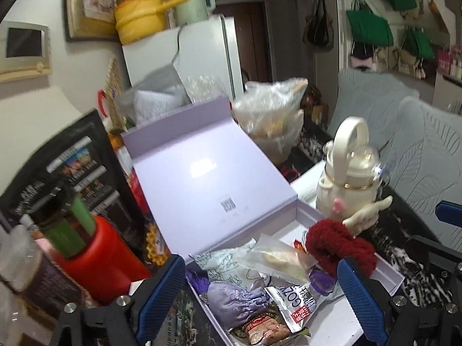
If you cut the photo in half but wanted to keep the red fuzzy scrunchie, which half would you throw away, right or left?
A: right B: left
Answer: B
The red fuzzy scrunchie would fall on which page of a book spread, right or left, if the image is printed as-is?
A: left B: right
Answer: B
